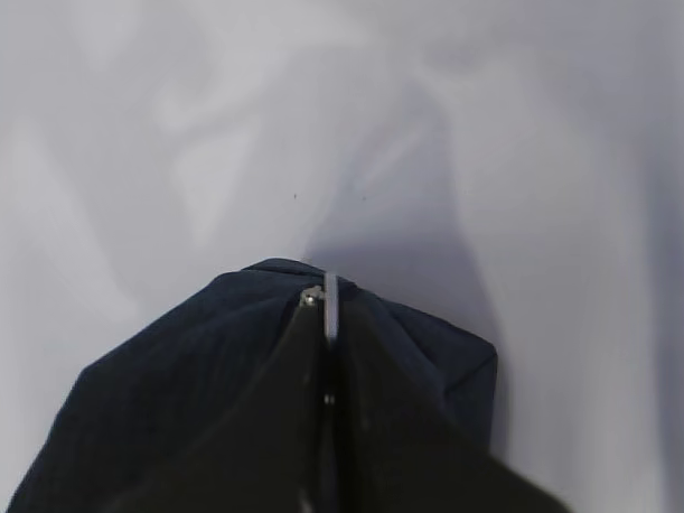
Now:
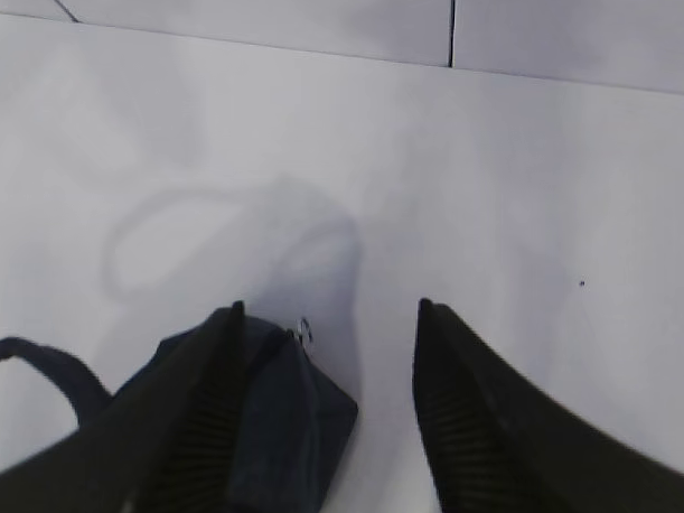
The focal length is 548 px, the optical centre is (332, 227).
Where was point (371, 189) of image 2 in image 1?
[406, 41]
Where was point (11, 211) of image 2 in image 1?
[1, 221]
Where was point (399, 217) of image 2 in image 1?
[458, 65]
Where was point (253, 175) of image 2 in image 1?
[247, 81]
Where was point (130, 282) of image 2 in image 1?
[145, 265]
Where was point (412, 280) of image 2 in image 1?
[503, 148]
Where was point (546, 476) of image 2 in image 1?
on the gripper
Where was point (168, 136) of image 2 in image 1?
[134, 70]
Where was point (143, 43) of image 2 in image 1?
out of view
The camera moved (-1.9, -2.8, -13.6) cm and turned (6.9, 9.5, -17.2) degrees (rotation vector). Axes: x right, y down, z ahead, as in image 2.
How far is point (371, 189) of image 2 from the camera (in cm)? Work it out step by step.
In image 1: (406, 41)
Lens distortion: small
Corrected for the turn = (406, 41) rotated by (-6.9, -9.5, 17.2) degrees = (355, 129)
Parallax in y = 129 − 189 = -60 px
Pixels from centre = 129 − 227 = -98 px
Depth = (focal length × move down − pixels from centre × move ahead) ÷ parallax = (548 × (-2.8) − (-98) × (-13.6)) ÷ (-60) = (-1534.4 − 1332.8) ÷ (-60) = -2867.2 ÷ (-60) = 47.8 cm
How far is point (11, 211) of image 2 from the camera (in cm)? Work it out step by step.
In image 1: (1, 221)
Lens distortion: small
Corrected for the turn = (1, 221) rotated by (-6.9, -9.5, 17.2) degrees = (-125, 165)
Parallax in x = -125 − 11 = -136 px
Pixels from centre = -125 − 332 = -457 px
Depth = (focal length × move right − pixels from centre × move ahead) ÷ parallax = (548 × (-1.9) − (-457) × (-13.6)) ÷ (-136) = (-1041.2 − 6215.2) ÷ (-136) = -7256.4 ÷ (-136) = 53.4 cm
